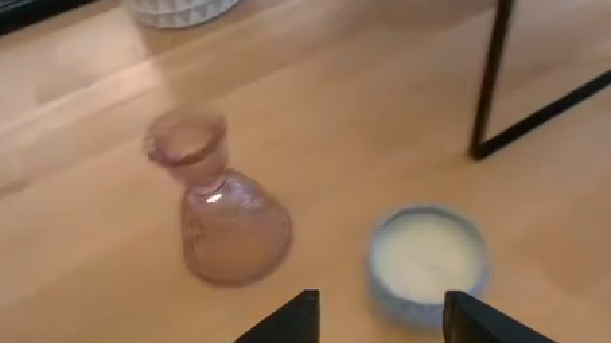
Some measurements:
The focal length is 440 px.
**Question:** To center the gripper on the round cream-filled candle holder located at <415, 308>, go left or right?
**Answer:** right

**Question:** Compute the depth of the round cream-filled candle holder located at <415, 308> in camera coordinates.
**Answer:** 209 mm

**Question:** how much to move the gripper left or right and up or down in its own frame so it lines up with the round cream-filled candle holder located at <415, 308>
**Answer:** 25 mm right, 50 mm down

